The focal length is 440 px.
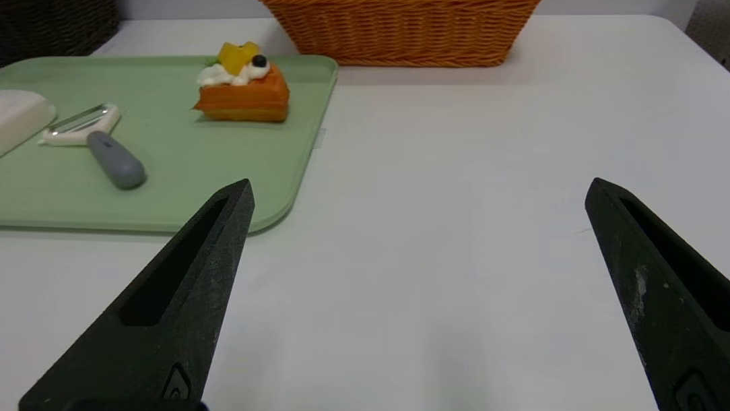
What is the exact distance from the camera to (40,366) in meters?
0.23

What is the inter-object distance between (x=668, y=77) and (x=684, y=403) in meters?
0.46

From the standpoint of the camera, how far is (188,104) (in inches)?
16.94

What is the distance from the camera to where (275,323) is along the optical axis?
0.24m

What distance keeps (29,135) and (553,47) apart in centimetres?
53.8

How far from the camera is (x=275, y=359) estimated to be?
0.23 metres

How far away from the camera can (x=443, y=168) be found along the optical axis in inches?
13.24

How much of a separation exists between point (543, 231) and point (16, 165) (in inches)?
16.44

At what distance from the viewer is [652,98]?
397 millimetres

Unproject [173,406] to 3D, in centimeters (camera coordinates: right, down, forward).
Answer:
(-2.5, 2.6, 5.7)

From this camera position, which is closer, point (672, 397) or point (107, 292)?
point (672, 397)

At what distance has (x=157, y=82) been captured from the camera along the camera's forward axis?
1.552 feet

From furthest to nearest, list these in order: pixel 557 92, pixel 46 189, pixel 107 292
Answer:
pixel 557 92 → pixel 46 189 → pixel 107 292

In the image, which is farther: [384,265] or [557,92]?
[557,92]

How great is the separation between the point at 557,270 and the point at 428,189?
0.11 metres

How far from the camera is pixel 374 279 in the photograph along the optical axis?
0.26 meters

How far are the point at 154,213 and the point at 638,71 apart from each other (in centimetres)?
47.2

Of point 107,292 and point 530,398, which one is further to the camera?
point 107,292

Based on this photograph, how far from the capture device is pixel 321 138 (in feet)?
1.24

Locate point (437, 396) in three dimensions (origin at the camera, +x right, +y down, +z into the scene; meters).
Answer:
(0.035, 0.091, 0.205)

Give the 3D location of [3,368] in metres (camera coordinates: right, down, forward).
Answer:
(-0.189, 0.085, 0.233)

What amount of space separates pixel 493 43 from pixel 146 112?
13.68 inches

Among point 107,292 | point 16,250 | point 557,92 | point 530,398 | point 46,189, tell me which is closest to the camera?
point 530,398
